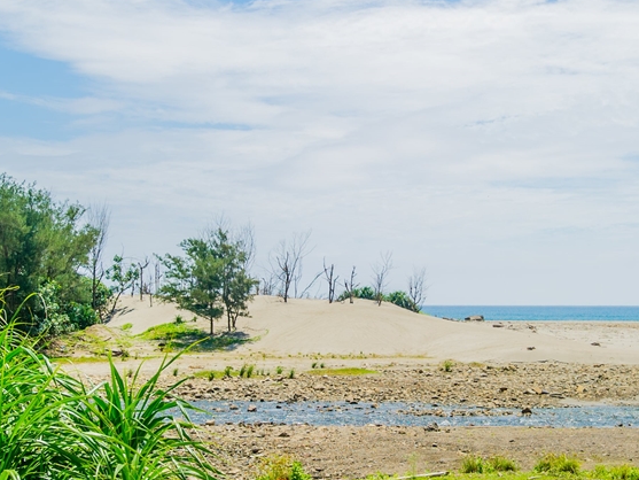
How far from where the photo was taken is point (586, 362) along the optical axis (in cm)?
4873

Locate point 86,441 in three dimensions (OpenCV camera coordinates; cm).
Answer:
(-131, 114, 492)

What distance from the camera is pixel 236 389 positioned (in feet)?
114

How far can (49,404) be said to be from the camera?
5032 millimetres

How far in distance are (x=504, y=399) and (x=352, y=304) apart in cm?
3542

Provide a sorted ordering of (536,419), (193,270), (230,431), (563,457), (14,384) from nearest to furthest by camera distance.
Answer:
(14,384)
(563,457)
(230,431)
(536,419)
(193,270)

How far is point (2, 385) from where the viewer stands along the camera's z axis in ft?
17.0

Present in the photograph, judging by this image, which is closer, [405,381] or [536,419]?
[536,419]

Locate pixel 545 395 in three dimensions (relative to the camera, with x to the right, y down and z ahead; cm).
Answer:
(906, 625, 3413)

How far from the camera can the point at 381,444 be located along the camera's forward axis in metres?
19.3

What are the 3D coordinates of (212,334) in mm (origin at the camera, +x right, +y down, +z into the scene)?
(-6848, 6217, 56577)

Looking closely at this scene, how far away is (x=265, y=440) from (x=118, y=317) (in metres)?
51.3

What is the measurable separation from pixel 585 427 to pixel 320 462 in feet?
33.2

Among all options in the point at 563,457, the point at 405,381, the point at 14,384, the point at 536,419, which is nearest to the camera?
the point at 14,384

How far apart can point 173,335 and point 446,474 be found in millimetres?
43029

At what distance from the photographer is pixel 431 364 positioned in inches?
1874

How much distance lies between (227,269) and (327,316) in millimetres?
10426

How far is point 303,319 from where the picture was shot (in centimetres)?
6203

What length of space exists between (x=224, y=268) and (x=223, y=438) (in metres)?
34.9

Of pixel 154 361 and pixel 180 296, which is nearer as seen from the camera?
pixel 154 361

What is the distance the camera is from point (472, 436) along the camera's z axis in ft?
69.6

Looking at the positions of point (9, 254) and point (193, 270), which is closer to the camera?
point (9, 254)

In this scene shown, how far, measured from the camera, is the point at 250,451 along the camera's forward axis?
18941mm
